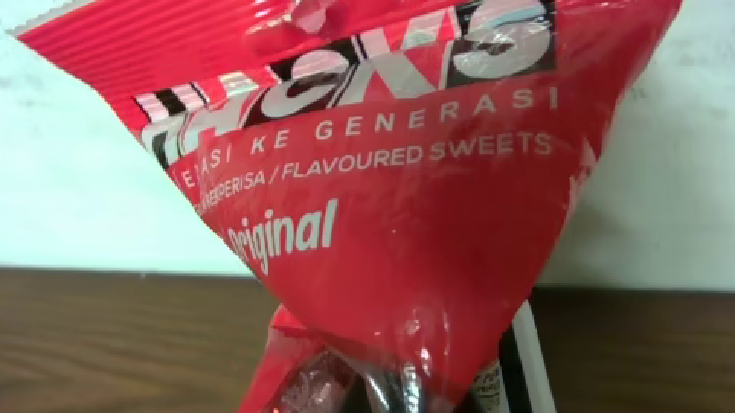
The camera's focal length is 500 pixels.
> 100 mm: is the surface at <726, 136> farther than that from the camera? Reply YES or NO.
YES
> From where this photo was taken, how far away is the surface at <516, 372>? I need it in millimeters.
153 mm
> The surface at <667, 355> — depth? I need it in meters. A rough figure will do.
0.22 m
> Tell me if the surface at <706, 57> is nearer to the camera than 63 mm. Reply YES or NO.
NO
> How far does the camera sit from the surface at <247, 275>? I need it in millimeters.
291 mm
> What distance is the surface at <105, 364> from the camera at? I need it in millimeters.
273 mm
